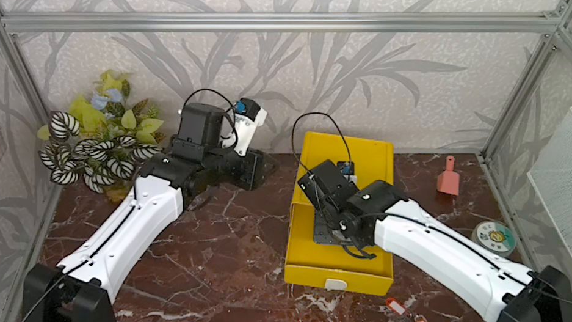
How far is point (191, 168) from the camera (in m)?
0.622
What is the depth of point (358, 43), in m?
1.032
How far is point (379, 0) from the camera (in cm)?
95.1
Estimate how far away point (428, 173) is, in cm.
119.3
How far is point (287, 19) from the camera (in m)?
0.969
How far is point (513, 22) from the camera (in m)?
0.956
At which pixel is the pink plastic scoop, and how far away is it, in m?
(448, 181), 1.156 m
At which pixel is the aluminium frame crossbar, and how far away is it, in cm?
(13, 24), 95.2 cm
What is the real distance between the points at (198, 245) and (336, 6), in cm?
61.2
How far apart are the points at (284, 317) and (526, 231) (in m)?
0.662
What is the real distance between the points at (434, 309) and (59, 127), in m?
0.857
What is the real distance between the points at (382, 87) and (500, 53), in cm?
27.2
